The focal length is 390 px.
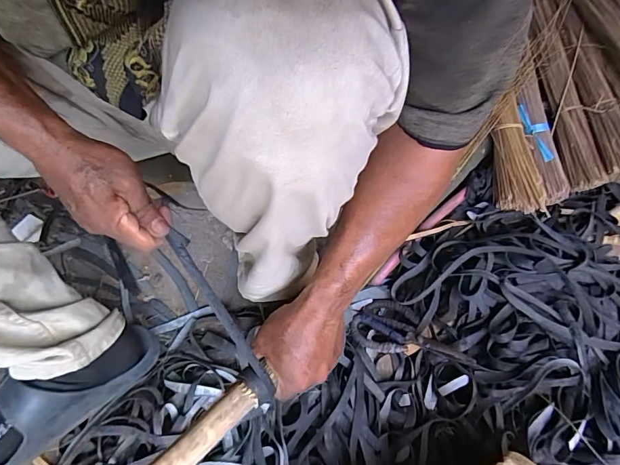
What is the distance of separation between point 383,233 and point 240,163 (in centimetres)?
20.0

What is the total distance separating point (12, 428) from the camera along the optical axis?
468 mm

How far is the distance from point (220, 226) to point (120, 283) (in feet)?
0.581

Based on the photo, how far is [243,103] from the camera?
193mm

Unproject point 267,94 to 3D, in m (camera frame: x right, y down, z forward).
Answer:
(-0.020, -0.066, 0.188)

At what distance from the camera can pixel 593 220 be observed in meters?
0.653

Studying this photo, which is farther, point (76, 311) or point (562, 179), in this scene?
point (562, 179)

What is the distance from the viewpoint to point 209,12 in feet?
0.585

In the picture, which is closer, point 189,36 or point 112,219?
point 189,36

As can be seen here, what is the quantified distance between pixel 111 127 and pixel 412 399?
542 mm

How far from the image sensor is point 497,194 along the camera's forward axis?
2.305ft

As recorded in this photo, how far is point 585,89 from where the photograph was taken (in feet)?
2.250

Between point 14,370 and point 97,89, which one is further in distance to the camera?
point 14,370

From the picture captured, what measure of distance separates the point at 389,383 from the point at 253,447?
0.214m

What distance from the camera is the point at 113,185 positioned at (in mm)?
358

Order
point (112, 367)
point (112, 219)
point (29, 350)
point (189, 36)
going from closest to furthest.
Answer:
point (189, 36) → point (112, 219) → point (29, 350) → point (112, 367)

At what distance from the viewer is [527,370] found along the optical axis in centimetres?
56.0

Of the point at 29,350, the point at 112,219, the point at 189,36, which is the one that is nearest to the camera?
the point at 189,36

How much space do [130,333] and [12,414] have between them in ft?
0.477

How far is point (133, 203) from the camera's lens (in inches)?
14.78

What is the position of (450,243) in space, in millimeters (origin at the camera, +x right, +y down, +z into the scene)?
(258, 20, 708)

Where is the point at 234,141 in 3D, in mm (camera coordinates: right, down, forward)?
(-40, -48, 210)

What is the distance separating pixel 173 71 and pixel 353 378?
484 millimetres
